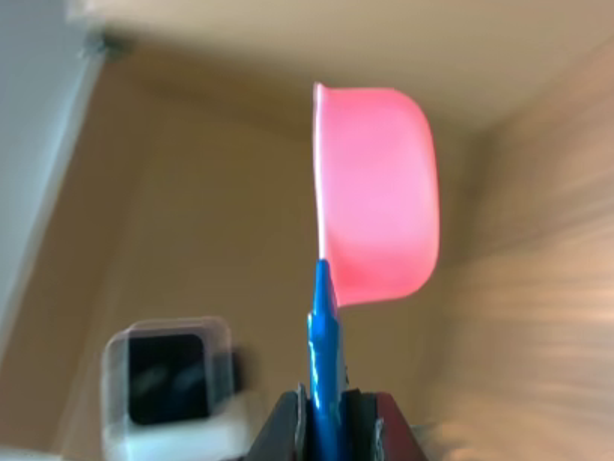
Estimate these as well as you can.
the surface at [187, 15] or the surface at [167, 442] nearer to camera
Answer:
the surface at [167, 442]
Estimate how far from the lens the surface at [304, 368] is.
Answer:
870 millimetres
hey which is further back, the surface at [208, 56] or the surface at [497, 356]
Answer:
the surface at [208, 56]
